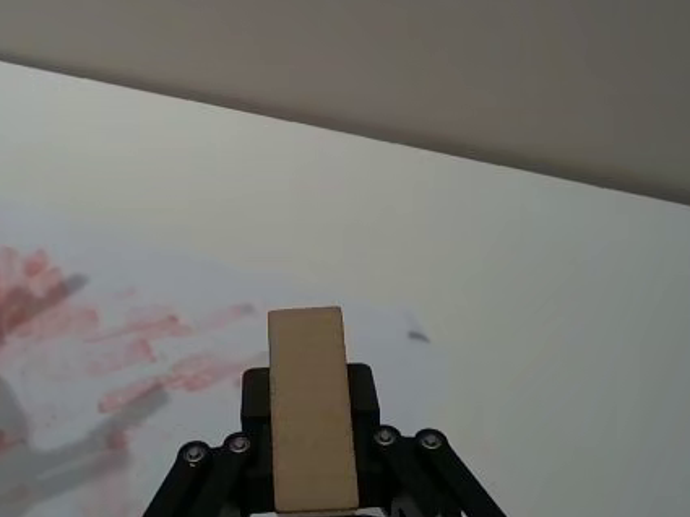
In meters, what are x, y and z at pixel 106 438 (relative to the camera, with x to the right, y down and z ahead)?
(-0.108, 0.081, 0.285)

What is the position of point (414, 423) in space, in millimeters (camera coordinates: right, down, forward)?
(30, 72, 288)

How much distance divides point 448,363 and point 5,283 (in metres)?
0.240

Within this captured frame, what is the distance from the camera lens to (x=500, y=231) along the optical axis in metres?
0.352

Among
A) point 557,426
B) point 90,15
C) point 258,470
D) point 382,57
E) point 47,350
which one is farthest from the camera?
point 90,15

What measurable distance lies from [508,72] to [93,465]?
281 millimetres

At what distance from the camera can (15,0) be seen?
1.380 ft

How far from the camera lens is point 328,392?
0.494 feet

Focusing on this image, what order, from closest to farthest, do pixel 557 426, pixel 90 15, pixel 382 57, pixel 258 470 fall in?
pixel 258 470 < pixel 557 426 < pixel 382 57 < pixel 90 15

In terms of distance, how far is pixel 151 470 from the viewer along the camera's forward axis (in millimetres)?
276

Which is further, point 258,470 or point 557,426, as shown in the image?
point 557,426

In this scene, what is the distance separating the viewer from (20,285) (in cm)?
33.9

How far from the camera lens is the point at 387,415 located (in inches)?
11.44

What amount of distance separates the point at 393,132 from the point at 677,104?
0.502 ft

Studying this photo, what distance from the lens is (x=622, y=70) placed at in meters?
0.319

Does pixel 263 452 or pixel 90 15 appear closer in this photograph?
pixel 263 452

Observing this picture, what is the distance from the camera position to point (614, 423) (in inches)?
11.26

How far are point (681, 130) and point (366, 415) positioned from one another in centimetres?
26.3

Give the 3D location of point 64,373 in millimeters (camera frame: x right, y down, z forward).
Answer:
(-137, 56, 306)

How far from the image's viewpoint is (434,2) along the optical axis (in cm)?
32.4

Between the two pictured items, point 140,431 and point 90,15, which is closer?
point 140,431

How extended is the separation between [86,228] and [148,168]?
0.056 m

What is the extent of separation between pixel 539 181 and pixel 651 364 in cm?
11.8
